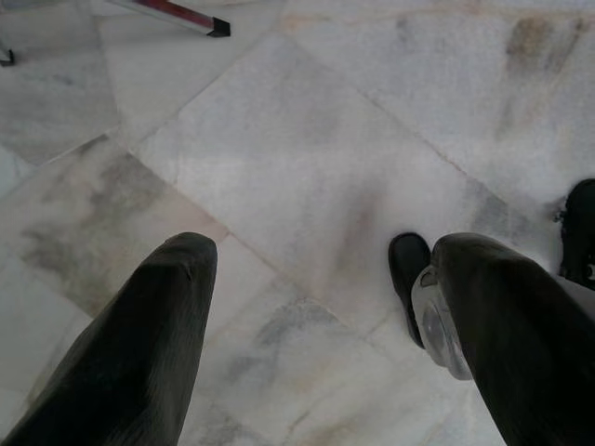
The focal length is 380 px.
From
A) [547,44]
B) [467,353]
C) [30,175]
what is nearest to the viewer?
[467,353]

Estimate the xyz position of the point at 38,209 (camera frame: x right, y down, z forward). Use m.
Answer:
(-0.486, -0.026, 0.702)

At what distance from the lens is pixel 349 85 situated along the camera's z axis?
0.611 m

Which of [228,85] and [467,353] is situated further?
[228,85]

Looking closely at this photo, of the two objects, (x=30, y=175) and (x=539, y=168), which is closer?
(x=539, y=168)

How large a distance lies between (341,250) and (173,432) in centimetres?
57.0

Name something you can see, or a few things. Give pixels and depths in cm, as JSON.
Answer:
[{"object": "marble floor", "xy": [307, 177], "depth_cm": 63.1}]

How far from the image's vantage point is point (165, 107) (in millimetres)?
649

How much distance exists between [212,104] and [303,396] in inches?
20.74

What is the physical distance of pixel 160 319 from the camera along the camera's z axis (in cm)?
6.2

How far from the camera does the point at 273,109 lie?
62.8cm

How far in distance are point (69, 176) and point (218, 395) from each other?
48.1cm

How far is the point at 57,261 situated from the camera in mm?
709

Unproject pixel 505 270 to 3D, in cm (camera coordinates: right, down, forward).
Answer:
(3.9, 0.9, 7.2)

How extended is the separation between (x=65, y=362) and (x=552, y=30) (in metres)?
0.730

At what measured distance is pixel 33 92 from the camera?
0.678 meters

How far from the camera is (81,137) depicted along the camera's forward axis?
67.4 cm

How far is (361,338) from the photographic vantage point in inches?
25.26
